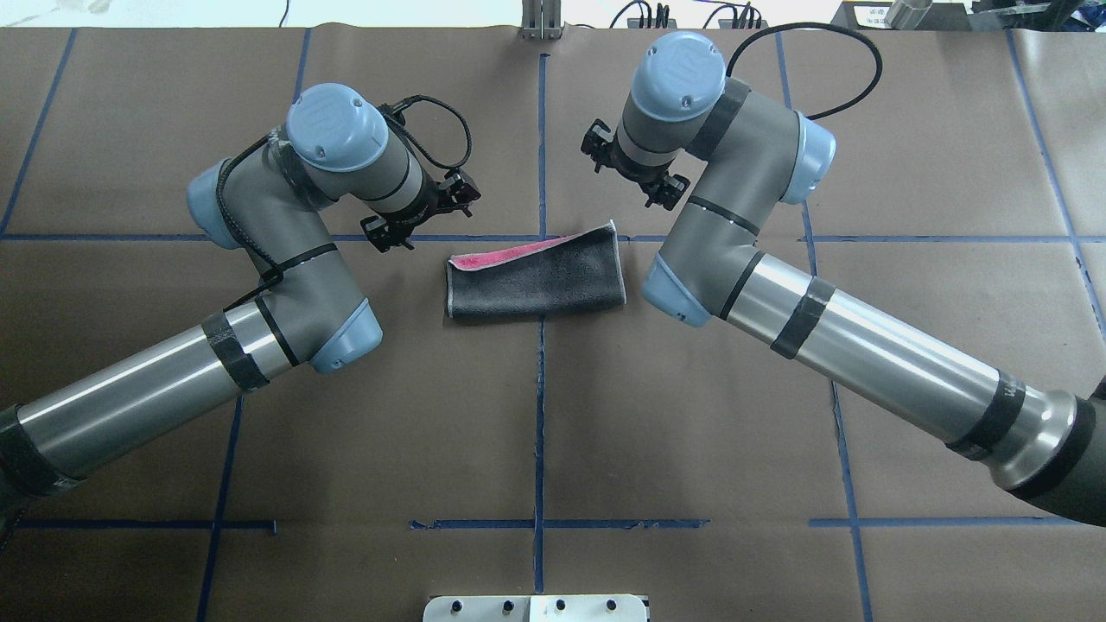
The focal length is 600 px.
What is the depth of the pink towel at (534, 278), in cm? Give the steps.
True span ≈ 10.8 cm
Edges: (529, 242), (538, 315)
Span in pixels = √((538 − 529)² + (315 − 242)²) = 74 px
Depth = focal length × true span ÷ span in pixels = 600 × 10.8 ÷ 74 = 87.6 cm
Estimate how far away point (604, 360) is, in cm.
83.2
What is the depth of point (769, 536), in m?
0.75
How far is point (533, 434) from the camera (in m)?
0.79
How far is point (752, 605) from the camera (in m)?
0.73
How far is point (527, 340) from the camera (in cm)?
83.9
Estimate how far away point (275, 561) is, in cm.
73.8
